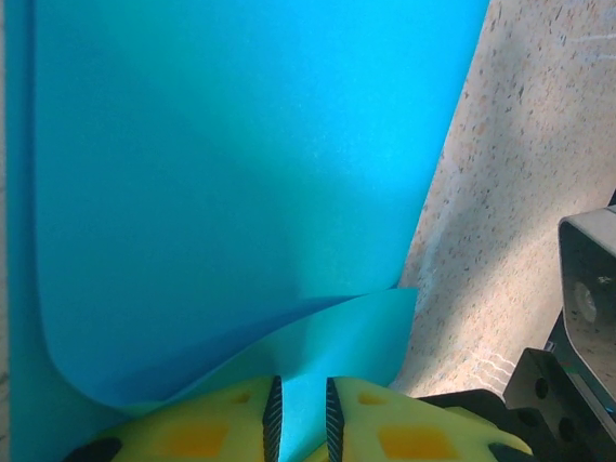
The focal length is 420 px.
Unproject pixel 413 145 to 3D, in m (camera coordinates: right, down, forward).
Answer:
(0.025, -0.021, 0.102)

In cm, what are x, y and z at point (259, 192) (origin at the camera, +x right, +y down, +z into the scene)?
(-0.8, -0.7, 7.1)

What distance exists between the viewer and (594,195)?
0.362 metres

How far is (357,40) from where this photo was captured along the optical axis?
0.246ft

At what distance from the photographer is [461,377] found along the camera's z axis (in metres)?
0.239

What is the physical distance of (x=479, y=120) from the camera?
0.127 metres

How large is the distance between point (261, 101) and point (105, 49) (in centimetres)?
2.4

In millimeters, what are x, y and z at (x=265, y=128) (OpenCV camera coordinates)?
(-7, -16, 67)

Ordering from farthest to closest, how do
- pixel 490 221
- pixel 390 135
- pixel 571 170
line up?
1. pixel 571 170
2. pixel 490 221
3. pixel 390 135

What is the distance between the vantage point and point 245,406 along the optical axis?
72 mm

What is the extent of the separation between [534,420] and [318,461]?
6.5cm

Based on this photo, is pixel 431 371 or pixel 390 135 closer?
pixel 390 135

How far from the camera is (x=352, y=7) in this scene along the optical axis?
0.071 m

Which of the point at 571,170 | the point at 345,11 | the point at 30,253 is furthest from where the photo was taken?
the point at 571,170

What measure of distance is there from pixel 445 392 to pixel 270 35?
0.701 feet

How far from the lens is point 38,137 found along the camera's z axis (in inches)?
1.73

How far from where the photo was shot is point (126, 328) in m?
0.061

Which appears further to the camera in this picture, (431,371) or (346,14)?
(431,371)

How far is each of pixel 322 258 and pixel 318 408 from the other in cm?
4.9

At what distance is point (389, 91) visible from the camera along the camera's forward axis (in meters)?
0.087

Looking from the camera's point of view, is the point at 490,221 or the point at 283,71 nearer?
the point at 283,71

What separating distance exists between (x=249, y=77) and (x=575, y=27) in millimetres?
156
